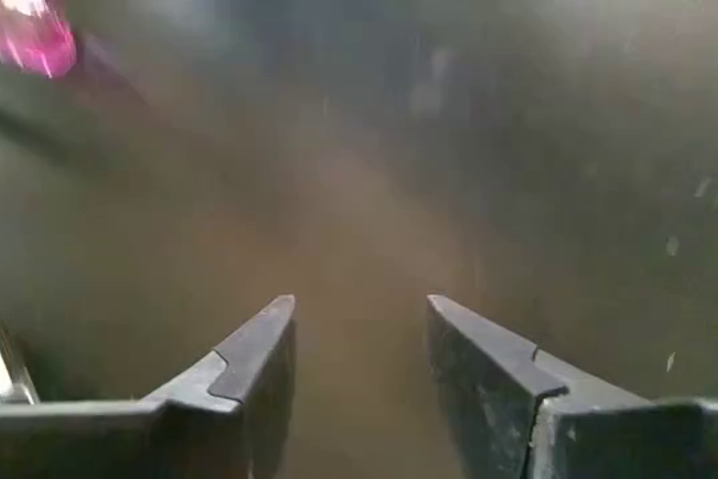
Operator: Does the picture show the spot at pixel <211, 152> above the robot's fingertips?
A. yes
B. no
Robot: A. yes
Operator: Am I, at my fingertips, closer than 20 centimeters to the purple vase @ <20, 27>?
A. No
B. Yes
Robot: A. No
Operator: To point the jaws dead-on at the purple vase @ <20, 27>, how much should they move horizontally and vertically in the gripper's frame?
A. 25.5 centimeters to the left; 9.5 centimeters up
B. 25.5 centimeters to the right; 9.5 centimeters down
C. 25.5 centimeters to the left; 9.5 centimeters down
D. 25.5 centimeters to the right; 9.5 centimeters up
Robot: A. 25.5 centimeters to the left; 9.5 centimeters up
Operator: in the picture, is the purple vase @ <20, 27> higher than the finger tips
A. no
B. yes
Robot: B. yes
